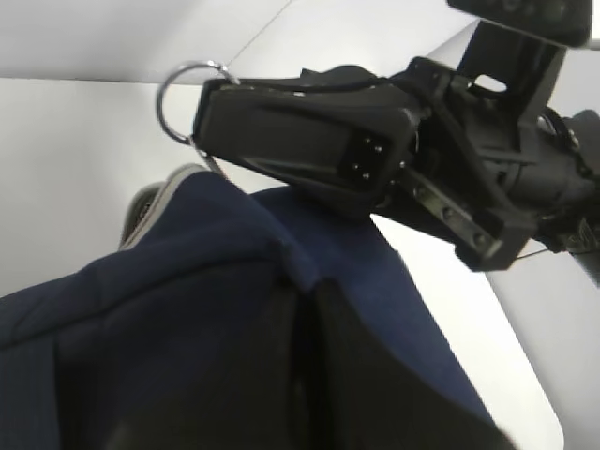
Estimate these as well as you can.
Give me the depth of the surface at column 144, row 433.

5.4cm.

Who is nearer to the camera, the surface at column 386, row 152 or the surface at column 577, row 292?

The surface at column 386, row 152.

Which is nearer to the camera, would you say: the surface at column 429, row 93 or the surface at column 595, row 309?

The surface at column 429, row 93.

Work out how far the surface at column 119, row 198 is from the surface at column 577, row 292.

64.2cm.

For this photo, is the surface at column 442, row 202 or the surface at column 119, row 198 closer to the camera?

The surface at column 442, row 202.

